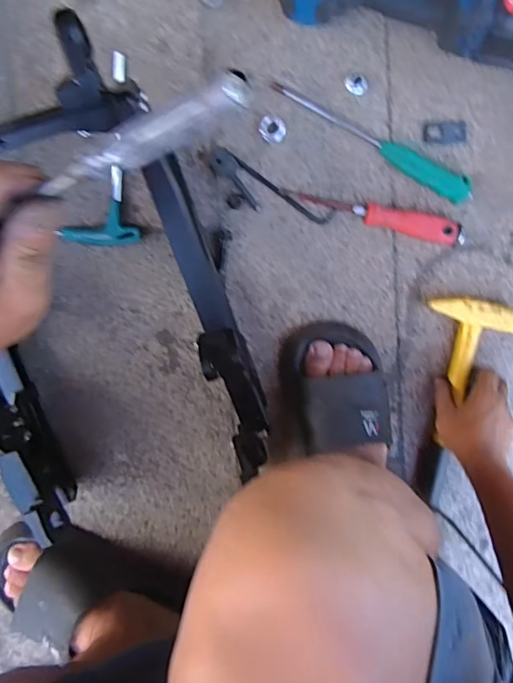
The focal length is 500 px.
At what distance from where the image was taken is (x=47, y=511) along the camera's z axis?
552 millimetres

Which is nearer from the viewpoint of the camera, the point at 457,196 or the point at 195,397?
the point at 457,196

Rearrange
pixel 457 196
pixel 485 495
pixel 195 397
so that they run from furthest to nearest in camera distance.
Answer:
pixel 195 397 > pixel 457 196 > pixel 485 495

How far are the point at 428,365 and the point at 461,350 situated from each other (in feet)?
0.141

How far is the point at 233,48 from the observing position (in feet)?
1.679

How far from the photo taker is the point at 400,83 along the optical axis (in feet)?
1.709

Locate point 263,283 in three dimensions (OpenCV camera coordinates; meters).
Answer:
(0.010, -0.069, 0.571)

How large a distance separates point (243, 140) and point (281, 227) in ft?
0.344

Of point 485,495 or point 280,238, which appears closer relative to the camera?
point 485,495

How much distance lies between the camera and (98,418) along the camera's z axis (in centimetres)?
60.0

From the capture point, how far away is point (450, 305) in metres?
0.557

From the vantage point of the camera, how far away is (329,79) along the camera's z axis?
0.520 metres

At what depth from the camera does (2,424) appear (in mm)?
497

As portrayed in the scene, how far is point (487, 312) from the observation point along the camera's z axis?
0.554 metres

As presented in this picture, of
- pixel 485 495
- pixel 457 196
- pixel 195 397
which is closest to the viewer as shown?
pixel 485 495

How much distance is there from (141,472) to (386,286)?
36.1cm

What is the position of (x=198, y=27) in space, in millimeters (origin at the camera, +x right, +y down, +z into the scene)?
(-61, -335, 506)

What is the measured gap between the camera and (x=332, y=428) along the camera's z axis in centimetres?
56.3

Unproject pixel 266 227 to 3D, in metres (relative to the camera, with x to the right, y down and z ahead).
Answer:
(0.014, -0.132, 0.559)

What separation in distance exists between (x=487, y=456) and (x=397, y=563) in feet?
1.013

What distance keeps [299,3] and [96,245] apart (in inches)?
12.72

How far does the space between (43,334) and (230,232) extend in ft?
0.758

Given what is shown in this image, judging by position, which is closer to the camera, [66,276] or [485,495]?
[485,495]
